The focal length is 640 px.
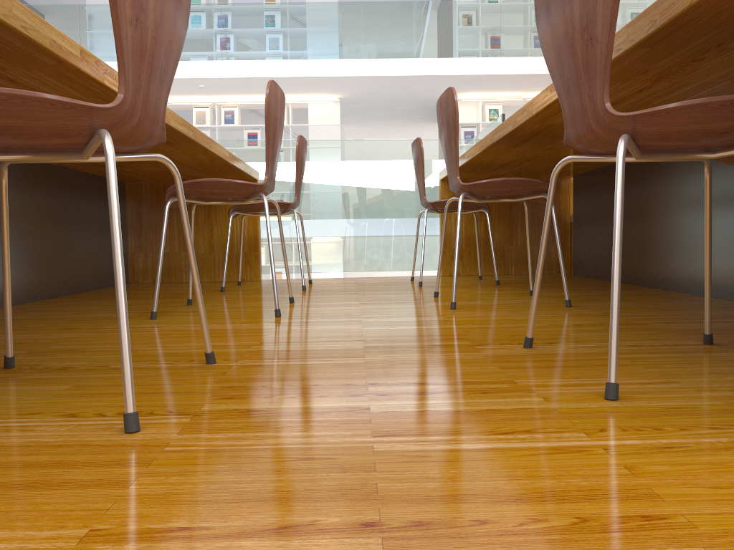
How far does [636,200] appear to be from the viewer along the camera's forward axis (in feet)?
9.07

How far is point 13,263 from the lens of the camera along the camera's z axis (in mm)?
2326

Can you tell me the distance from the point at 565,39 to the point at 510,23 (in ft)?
26.2

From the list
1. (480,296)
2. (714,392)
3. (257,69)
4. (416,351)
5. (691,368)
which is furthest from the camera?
(257,69)

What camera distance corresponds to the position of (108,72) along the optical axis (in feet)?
4.49

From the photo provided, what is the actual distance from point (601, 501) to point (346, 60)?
8.23 meters

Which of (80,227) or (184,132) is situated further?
(80,227)

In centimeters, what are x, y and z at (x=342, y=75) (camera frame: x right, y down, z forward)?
(-31, -258, 820)

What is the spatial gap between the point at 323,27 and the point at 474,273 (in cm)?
570

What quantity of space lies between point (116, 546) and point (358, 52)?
27.6ft

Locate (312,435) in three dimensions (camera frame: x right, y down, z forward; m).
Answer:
(-0.06, 0.18, 0.72)

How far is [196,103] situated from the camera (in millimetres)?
9271

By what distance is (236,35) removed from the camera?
325 inches

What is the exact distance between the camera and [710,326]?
1.25m

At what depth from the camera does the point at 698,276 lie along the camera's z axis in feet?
7.46

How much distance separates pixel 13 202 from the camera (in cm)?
234

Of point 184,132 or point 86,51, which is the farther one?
point 184,132

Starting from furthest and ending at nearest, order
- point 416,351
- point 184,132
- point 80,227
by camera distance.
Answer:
point 80,227
point 184,132
point 416,351

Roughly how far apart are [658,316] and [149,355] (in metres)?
1.30

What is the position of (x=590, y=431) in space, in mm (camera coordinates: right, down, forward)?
(251, 176, 713)

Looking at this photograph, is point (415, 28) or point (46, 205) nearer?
point (46, 205)

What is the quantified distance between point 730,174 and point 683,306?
1.65 ft

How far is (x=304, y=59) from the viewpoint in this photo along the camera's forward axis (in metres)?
8.18
